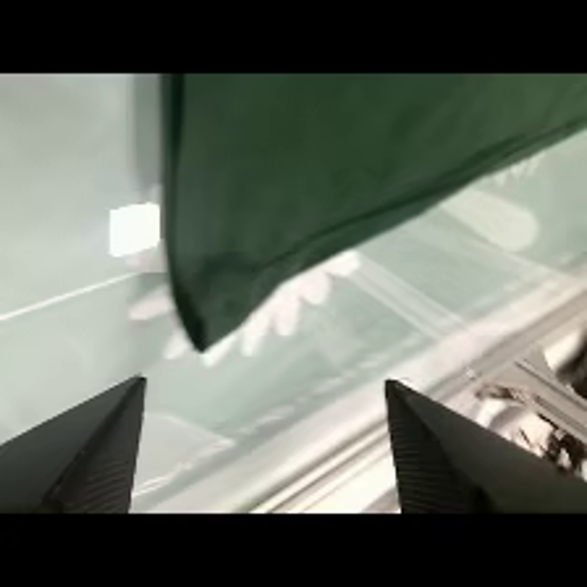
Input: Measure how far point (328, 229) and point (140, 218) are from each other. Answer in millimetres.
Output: roughly 91 millimetres
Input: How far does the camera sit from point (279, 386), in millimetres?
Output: roughly 302 millimetres
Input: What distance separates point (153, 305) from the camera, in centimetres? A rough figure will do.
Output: roughly 22 centimetres
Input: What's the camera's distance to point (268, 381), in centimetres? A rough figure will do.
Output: roughly 29 centimetres
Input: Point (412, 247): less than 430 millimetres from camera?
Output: yes
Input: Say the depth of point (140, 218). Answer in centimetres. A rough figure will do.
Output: roughly 19 centimetres
